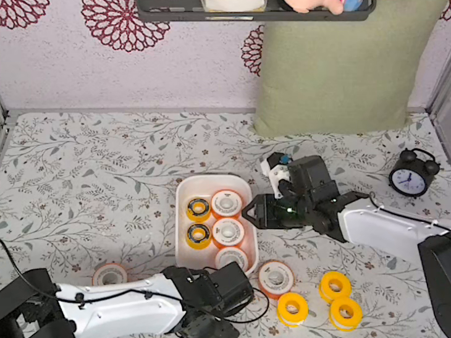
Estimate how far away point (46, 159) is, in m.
1.141
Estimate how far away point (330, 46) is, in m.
0.985
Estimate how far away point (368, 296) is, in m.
0.916
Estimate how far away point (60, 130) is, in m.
1.210
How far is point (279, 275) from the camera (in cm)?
92.7
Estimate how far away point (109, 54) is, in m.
1.148
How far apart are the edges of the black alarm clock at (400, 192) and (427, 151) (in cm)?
11.0
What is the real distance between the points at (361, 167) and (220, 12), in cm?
52.0
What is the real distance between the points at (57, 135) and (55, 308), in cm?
77.4
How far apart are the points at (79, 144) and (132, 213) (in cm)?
25.3
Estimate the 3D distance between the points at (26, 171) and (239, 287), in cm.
66.1
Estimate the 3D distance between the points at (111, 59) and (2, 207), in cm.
44.1
